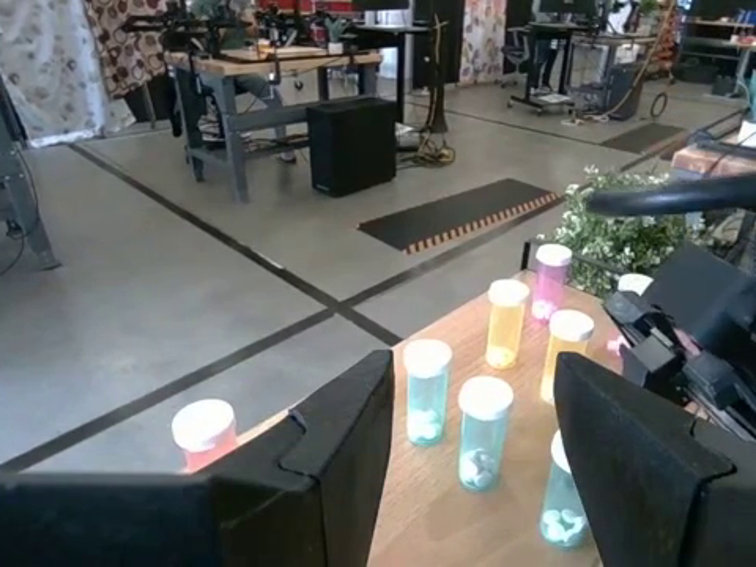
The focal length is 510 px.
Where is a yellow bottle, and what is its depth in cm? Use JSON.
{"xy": [509, 292], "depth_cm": 34.7}
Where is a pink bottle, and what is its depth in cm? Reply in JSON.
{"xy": [552, 252], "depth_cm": 40.5}
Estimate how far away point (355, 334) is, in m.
2.037
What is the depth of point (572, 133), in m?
4.831
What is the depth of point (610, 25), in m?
5.308
